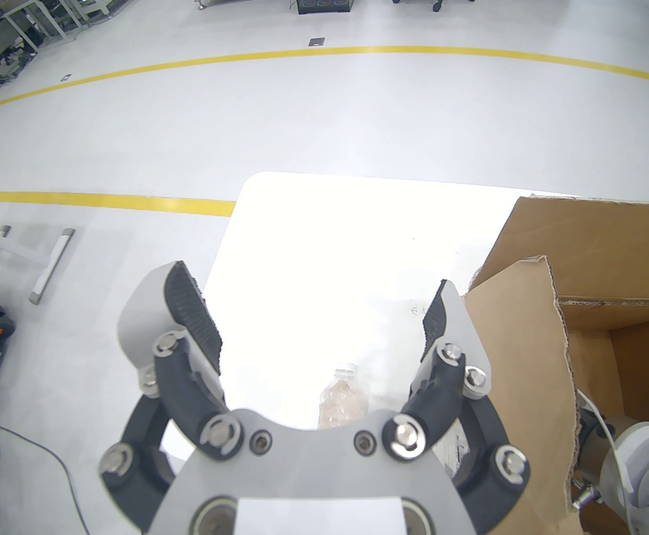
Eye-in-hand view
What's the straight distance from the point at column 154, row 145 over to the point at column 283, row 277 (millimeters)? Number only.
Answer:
1752
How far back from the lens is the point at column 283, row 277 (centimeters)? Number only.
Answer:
47.4
